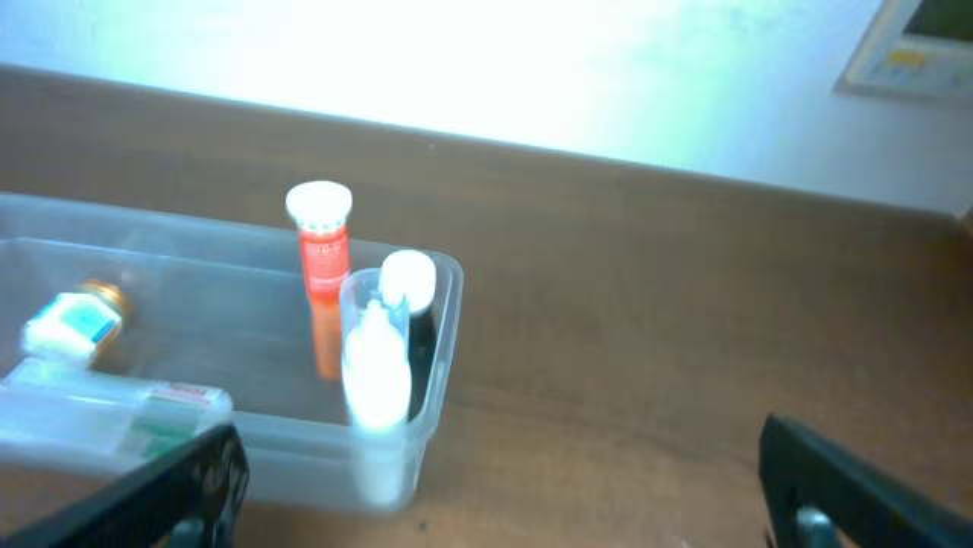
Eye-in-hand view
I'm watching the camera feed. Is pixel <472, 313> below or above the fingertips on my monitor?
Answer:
In the photo, pixel <472, 313> is above the fingertips.
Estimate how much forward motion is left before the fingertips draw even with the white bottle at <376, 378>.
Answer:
Around 4.4 in to go.
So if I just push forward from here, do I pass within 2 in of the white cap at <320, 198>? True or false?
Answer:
False.
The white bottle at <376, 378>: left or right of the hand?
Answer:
left
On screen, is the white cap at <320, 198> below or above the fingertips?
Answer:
In the image, the white cap at <320, 198> is above the fingertips.
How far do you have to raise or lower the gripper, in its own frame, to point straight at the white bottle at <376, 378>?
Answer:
It's 2.6 in down.
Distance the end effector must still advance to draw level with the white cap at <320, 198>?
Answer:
7.4 in.
